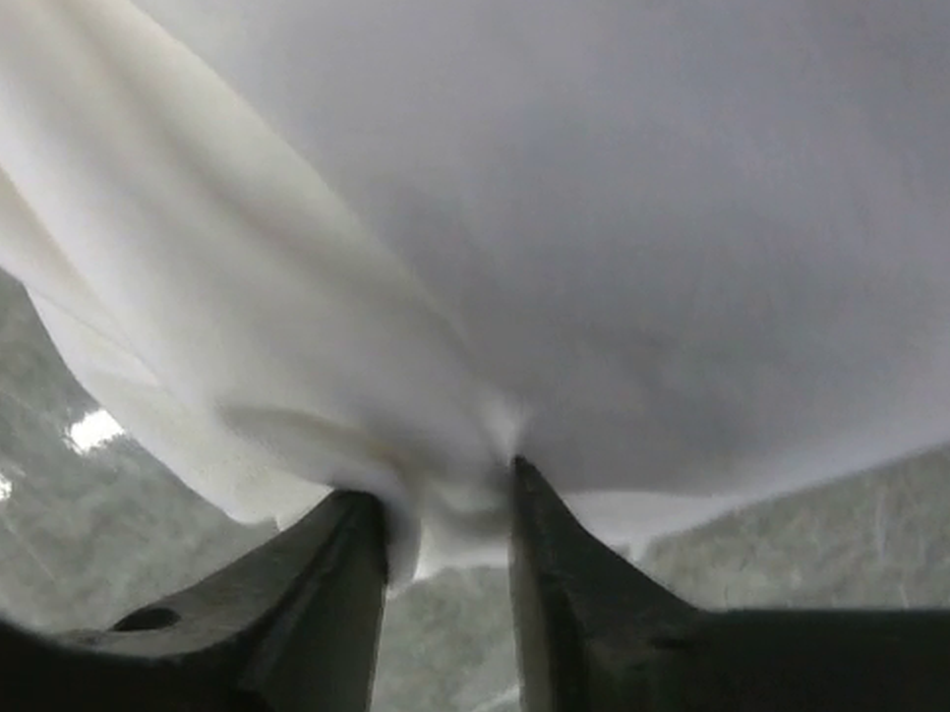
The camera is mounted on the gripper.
1. Estimate the left/right move needed to align the gripper with the white cloth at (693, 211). Reply in plain English.
For the fingers to line up with the white cloth, the hand should shift 4.2 cm to the right.
2. Going 5 cm along the direction the fingers point: short of the white cloth still?
No.
